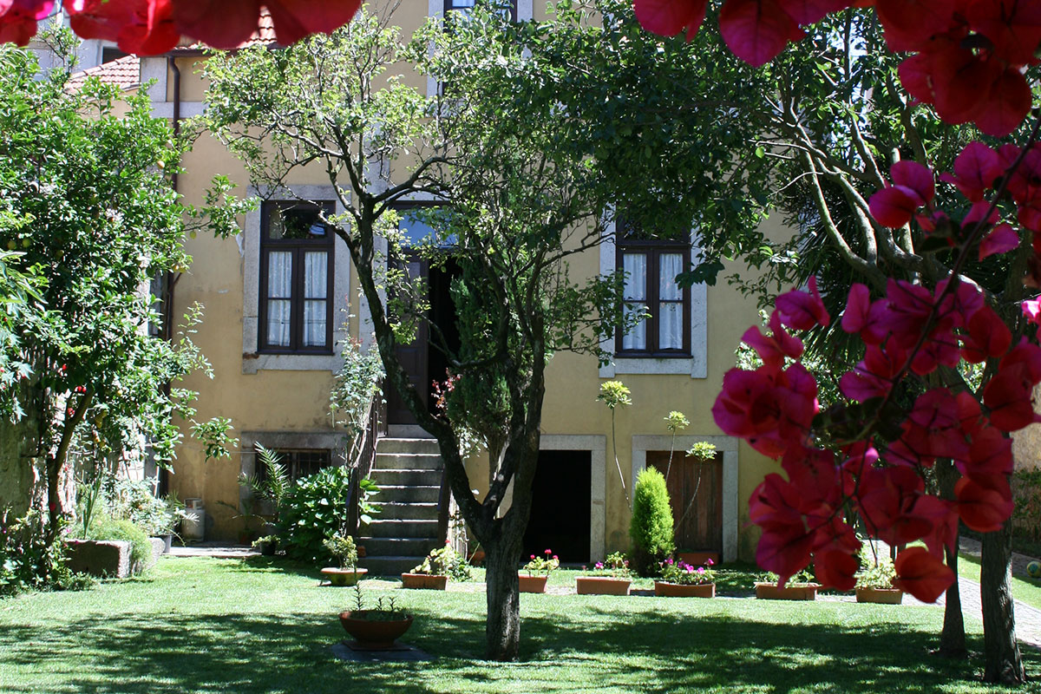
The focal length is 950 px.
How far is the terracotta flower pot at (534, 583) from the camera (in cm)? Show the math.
Edges: (518, 582), (547, 583)
Physical size ≈ 32.0 cm
Apparent size = √((547 − 518)² + (583 − 582)²) = 29 px
Distance = focal length × physical size / apparent size = 950 × 32.0 / 29 = 1048.3 cm
